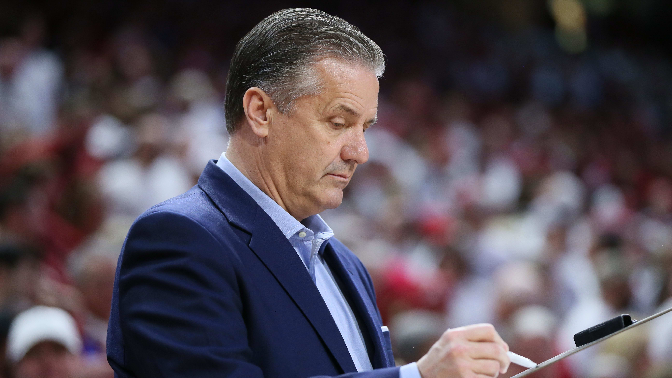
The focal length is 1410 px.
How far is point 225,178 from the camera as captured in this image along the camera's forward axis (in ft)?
8.00

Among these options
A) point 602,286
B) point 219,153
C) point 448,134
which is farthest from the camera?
point 448,134

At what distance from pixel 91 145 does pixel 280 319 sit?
664cm

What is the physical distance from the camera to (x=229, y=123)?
263 cm

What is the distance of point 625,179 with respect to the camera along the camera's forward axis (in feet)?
42.2

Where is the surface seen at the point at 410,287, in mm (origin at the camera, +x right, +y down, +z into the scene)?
(385, 508, 7246)

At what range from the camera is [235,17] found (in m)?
15.3

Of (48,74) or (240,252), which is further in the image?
(48,74)

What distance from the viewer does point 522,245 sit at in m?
9.25

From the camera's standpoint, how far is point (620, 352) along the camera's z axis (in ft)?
13.3

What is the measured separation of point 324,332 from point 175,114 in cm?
821

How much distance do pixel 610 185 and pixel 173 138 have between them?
191 inches

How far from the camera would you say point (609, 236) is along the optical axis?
29.0 feet

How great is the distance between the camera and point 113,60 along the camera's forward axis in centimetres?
1103

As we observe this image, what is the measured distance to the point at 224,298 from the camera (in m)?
2.02

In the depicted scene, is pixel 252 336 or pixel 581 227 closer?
pixel 252 336

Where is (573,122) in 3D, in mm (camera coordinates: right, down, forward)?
(2606, -728, 15477)

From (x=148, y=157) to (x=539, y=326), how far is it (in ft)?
12.5

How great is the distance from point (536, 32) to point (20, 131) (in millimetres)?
12659

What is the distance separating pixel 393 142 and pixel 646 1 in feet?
36.1

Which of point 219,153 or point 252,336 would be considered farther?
point 219,153

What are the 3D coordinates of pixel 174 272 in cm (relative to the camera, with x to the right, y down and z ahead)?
(-23, 12, 202)

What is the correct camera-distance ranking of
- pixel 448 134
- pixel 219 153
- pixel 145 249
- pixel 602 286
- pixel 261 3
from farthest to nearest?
1. pixel 261 3
2. pixel 448 134
3. pixel 219 153
4. pixel 602 286
5. pixel 145 249
